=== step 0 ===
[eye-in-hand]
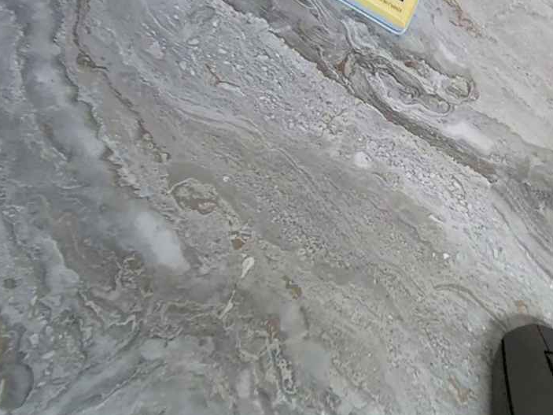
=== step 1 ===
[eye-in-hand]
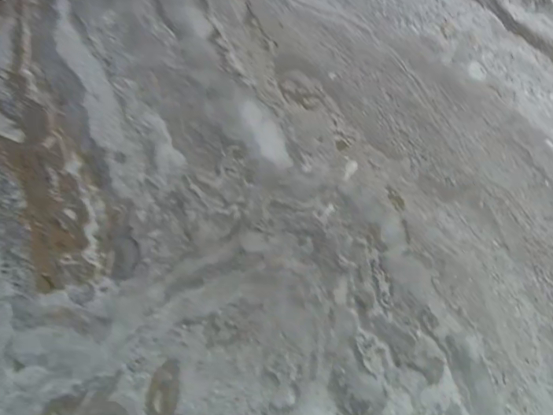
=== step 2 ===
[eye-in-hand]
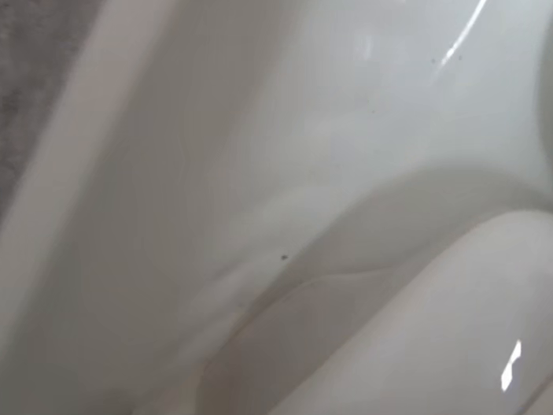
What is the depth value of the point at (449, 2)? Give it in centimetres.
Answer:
In camera coordinates, the point at (449, 2) has a depth of 8.6cm.
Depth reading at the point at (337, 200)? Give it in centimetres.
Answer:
Judging by eye, the point at (337, 200) is 10.6cm from the camera.
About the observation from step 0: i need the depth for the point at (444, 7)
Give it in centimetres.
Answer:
The point at (444, 7) lies at roughly 36.8cm from the camera.
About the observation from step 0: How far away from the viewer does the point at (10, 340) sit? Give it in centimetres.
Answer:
The depth at the point at (10, 340) is 24.5cm.
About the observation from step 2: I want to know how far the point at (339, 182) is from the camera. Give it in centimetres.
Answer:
From the lens, the point at (339, 182) is about 10.5cm away.
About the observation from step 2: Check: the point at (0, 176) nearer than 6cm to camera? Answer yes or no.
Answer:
no
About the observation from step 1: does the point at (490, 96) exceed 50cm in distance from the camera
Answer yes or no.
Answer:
no
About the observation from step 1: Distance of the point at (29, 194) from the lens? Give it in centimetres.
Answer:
The estimated depth of the point at (29, 194) from the camera is 22.6cm.
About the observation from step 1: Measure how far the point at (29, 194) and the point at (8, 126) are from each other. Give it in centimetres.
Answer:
The Euclidean distance from the point at (29, 194) to the point at (8, 126) measures 2.7cm.
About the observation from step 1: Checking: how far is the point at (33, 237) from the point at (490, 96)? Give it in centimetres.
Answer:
The point at (490, 96) lies at a distance from the point at (33, 237) of about 20.1cm.
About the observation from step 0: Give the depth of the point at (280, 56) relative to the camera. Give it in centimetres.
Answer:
From where the picture was taken, the point at (280, 56) is about 32.2cm away.
